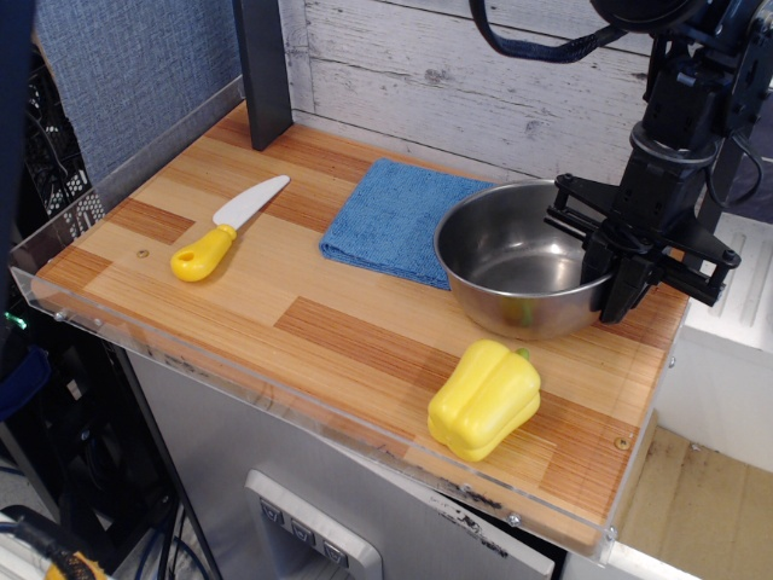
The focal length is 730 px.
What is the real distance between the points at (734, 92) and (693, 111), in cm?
1.9
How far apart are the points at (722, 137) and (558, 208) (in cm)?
9.8
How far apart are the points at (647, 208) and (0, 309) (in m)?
0.309
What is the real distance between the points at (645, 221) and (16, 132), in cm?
31.4
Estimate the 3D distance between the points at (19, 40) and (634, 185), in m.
0.309
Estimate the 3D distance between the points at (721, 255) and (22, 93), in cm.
33.1
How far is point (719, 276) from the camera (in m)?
0.367
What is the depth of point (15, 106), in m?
0.121
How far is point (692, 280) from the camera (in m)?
0.375
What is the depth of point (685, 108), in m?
0.332
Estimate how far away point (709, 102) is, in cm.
32.3
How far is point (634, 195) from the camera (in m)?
0.368
